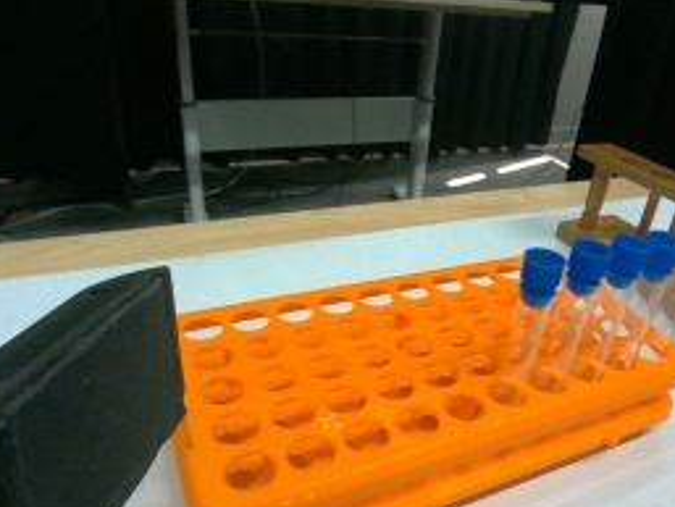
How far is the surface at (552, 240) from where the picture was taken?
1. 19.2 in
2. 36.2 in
1. 19.2 in
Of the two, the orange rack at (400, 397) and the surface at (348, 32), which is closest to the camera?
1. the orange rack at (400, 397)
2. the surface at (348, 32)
1. the orange rack at (400, 397)
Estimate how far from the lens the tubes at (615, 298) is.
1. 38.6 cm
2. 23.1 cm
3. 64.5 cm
2. 23.1 cm
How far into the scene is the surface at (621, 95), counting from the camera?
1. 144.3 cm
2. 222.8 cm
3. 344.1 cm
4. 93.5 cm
1. 144.3 cm
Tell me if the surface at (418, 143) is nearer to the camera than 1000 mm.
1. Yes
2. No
2. No
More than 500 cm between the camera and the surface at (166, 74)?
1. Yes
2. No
2. No
